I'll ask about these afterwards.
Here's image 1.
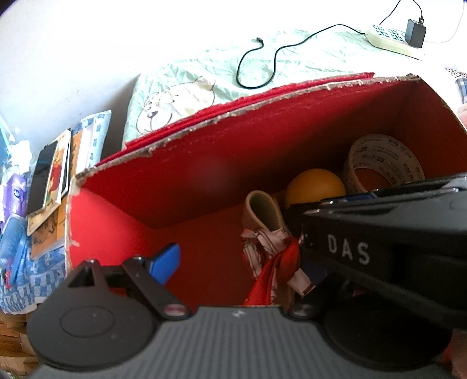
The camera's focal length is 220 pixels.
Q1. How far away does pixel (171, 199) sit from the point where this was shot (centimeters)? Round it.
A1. 19 cm

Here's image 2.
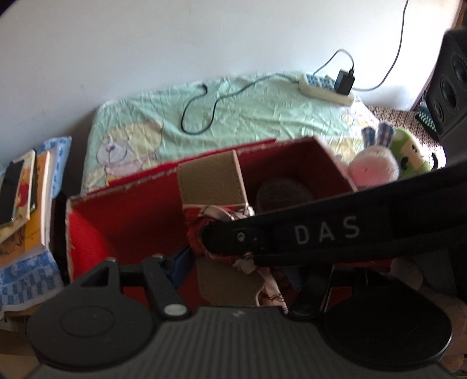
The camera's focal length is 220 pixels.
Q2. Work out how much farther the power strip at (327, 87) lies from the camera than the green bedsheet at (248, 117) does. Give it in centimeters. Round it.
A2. 7 cm

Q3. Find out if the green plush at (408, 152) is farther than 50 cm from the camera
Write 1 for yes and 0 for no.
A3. 0

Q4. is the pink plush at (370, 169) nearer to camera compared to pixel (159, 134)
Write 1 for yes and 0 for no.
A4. 1

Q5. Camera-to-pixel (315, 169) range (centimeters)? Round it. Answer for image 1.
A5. 18 cm

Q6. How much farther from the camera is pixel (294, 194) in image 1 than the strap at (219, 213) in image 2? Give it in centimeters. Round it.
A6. 6 cm

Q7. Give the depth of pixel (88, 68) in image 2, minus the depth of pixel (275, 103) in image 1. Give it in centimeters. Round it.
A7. 24 cm

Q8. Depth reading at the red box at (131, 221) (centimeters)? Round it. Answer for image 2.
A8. 24 cm

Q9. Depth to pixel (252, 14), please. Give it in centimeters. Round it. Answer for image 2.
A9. 41 cm

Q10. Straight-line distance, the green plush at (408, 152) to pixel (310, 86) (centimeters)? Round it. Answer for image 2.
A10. 35 cm

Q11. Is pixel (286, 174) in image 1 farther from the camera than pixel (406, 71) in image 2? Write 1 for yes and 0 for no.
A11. 0

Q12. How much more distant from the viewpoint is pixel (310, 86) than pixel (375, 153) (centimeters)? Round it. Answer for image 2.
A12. 26 cm

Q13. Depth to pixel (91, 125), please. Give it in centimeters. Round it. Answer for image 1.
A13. 39 cm

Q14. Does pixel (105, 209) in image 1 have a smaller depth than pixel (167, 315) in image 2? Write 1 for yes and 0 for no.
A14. 0

